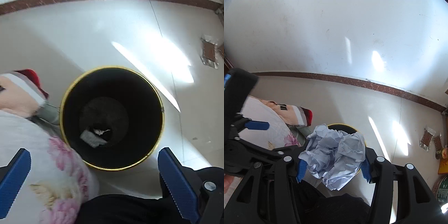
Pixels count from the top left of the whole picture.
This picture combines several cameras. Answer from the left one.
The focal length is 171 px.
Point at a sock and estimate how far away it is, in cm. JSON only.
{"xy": [95, 136], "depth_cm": 54.6}
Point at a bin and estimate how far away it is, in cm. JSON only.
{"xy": [113, 119], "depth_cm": 59.8}
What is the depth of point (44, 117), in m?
0.300
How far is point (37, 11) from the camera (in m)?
0.678
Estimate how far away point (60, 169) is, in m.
0.185
